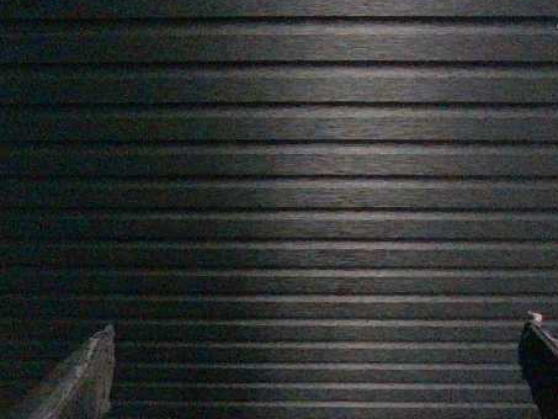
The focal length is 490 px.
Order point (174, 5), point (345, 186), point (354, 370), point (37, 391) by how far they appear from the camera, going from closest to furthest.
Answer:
point (37, 391) → point (174, 5) → point (345, 186) → point (354, 370)

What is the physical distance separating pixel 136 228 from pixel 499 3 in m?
0.244

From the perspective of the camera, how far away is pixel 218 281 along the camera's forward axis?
0.342m

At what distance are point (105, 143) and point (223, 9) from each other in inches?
4.10

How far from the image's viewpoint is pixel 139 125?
0.290 m

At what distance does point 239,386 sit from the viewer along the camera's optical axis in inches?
15.41

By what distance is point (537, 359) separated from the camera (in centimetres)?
9.0

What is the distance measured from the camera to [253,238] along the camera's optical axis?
1.071 ft

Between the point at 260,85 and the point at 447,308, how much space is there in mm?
205

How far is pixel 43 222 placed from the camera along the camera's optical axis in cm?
31.7

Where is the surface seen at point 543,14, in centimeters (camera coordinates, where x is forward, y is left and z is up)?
(26.9, -13.8, 10.2)

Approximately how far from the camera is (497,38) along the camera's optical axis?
10.72 inches

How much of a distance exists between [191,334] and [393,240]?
0.162 meters

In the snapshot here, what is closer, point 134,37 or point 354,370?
point 134,37

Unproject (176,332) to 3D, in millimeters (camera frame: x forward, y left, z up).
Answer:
(363, 75, -91)

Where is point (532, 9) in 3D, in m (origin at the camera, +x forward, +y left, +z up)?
(0.268, -0.132, 0.104)

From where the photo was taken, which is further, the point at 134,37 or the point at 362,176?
the point at 362,176

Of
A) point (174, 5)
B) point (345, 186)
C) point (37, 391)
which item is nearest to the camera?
point (37, 391)

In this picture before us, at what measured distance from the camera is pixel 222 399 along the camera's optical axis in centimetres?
39.9

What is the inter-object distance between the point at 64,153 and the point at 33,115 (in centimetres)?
2.7

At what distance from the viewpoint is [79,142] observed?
0.970 ft

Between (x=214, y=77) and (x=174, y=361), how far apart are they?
218mm
